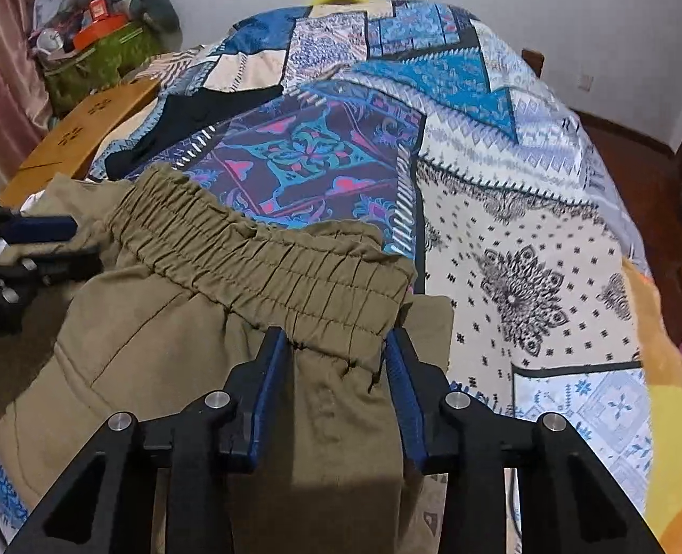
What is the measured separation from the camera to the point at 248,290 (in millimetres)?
126

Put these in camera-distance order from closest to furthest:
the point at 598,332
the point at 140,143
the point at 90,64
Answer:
the point at 598,332
the point at 140,143
the point at 90,64

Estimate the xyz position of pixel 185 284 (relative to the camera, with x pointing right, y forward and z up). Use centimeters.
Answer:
(-6.5, 12.8, -0.4)

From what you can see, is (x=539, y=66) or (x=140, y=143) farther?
(x=539, y=66)

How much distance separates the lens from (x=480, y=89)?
44.4cm

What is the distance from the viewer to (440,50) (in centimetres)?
50.3

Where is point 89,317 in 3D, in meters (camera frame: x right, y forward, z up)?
(-0.109, 0.112, -0.019)

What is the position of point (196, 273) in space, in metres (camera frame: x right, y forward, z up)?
(-0.061, 0.131, 0.001)

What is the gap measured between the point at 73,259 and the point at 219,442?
139 millimetres

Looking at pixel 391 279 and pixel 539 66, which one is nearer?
pixel 391 279

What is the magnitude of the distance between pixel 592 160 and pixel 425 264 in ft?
1.280

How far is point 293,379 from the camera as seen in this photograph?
0.356 feet

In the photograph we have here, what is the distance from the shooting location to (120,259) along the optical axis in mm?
136

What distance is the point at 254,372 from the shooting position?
0.084m

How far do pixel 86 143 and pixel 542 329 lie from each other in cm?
85.9

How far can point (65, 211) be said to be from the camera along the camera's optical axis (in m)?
0.183

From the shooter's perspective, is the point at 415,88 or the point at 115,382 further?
the point at 415,88

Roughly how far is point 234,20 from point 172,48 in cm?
42.6

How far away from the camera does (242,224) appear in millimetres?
148

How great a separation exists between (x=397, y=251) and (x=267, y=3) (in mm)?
1603

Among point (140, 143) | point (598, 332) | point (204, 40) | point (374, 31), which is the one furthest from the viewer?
point (204, 40)

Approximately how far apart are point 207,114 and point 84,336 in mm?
504

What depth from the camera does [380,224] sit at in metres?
0.219
